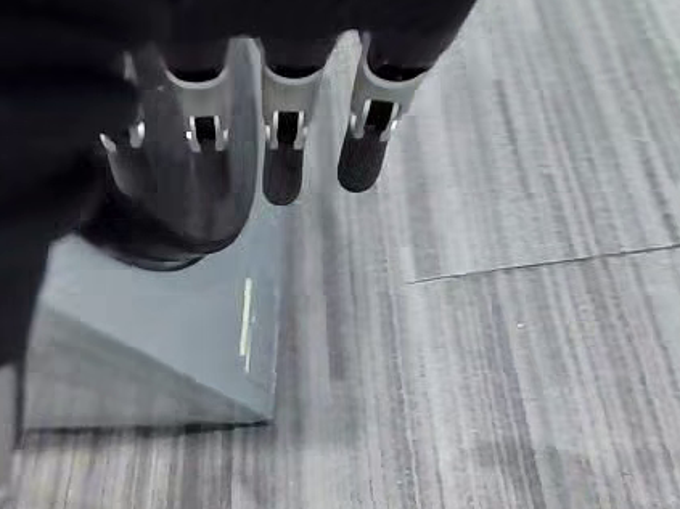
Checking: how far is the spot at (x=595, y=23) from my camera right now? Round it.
Approx. 0.77 meters
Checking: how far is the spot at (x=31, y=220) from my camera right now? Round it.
Approx. 0.06 meters
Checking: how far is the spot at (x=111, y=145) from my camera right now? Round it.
Approx. 0.17 meters
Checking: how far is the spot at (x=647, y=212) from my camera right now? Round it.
Approx. 0.62 meters
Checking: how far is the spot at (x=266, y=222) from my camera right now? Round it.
Approx. 0.67 meters
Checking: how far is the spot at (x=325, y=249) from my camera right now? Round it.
Approx. 0.70 meters
